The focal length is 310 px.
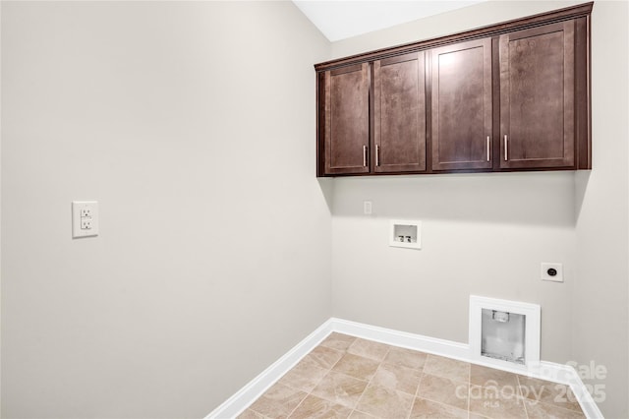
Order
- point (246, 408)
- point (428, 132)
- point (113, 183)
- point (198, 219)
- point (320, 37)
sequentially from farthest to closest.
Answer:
point (320, 37)
point (428, 132)
point (246, 408)
point (198, 219)
point (113, 183)

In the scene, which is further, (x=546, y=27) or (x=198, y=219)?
(x=546, y=27)

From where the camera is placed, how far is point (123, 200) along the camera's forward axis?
1.24 meters

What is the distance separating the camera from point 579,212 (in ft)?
6.50

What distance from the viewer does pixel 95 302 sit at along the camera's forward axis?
3.81ft

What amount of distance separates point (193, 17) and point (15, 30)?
2.47 feet

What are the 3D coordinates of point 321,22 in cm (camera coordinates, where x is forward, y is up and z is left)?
(253, 151, -6)

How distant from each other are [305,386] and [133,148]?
1.76m

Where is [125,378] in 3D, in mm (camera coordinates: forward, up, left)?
(1271, -684, 767)

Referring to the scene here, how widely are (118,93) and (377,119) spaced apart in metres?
1.70

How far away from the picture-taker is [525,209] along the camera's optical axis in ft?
7.15

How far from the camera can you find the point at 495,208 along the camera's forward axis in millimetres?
2271

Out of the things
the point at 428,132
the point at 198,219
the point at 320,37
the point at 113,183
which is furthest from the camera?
the point at 320,37

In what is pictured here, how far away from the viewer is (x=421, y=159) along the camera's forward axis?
87.6 inches

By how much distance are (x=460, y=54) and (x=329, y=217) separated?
1.59m

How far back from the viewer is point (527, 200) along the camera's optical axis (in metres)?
2.17

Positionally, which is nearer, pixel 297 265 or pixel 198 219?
pixel 198 219

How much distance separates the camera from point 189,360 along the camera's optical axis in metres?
1.53

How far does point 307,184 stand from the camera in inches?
98.3

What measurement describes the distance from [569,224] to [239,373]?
7.56ft

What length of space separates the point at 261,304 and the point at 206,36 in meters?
1.56

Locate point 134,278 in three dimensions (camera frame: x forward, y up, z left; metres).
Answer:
(1.29, -0.28, 0.74)

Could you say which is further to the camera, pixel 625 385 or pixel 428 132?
pixel 428 132
